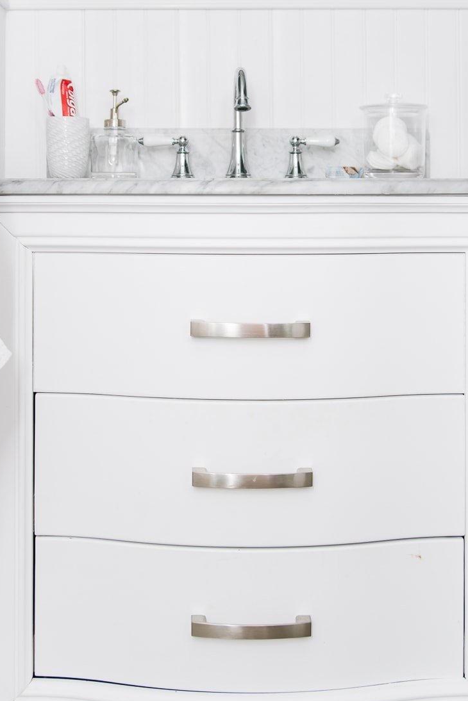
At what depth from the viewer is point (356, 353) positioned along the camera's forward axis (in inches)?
37.8

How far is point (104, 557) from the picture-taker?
100 centimetres

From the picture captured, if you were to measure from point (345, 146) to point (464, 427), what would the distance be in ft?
2.13

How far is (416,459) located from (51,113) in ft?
2.81

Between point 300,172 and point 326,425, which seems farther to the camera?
point 300,172

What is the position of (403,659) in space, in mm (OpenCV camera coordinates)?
(237, 427, 1017)

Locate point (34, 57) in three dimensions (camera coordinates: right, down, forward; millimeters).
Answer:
(-404, -593, 1348)

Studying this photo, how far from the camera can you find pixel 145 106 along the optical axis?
1.36 m

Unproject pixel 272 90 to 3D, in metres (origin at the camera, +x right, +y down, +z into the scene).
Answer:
(0.08, -0.53, 1.36)

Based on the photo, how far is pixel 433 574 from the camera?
101cm

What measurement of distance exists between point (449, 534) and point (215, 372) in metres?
0.41

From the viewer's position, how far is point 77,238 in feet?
3.08

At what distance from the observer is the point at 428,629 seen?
3.34 ft

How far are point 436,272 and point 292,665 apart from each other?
578mm

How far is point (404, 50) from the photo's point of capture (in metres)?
1.36

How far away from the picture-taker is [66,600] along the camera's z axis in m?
1.01

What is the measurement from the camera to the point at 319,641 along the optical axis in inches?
39.5

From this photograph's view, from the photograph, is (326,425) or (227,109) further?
(227,109)

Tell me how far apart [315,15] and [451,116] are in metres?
0.34

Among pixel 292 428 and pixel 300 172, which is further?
pixel 300 172

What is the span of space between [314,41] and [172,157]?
373 millimetres
